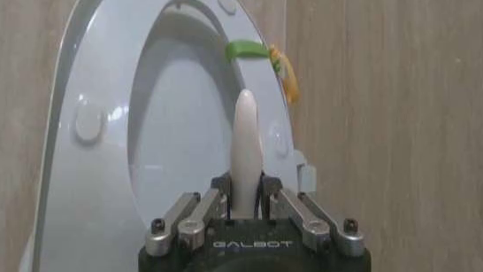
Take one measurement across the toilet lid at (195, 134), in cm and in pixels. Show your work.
Physical span ≈ 35.6 cm
Edges: (49, 121), (291, 143)
Span in the image = sqrt((291 - 49)^2 + (143 - 121)^2) = 243 px
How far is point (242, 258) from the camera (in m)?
0.11
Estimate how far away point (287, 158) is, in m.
0.49
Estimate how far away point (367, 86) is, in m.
0.75
